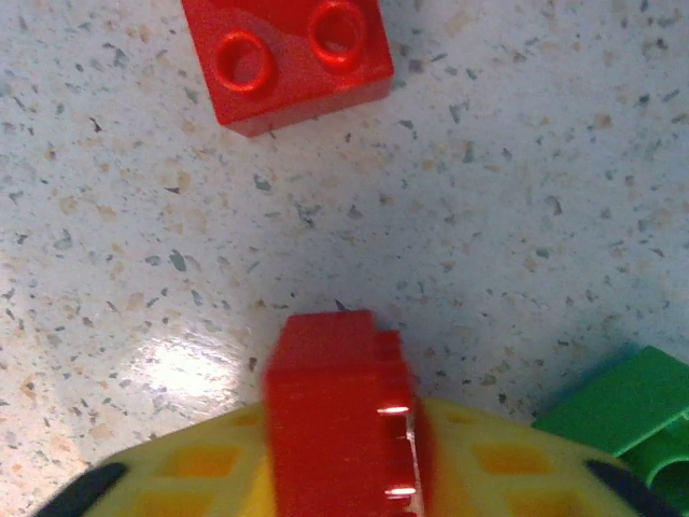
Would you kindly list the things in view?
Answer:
Two red bricks, a green brick, a yellow gripper, a speckled surface
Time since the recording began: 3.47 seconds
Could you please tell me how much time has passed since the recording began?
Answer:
3.47 seconds
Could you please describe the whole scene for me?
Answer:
A yellow gripper with dark tips is at the bottom of the view, with a red toy brick at its centre. Another red brick and a green brick, both partly out of view, rest on a pale speckled surface. A bright patch of light reflects off the surface on the left.
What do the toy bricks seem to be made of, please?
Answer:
They seem to be made of shiny plastic.
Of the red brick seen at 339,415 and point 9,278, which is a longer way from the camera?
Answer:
point 9,278
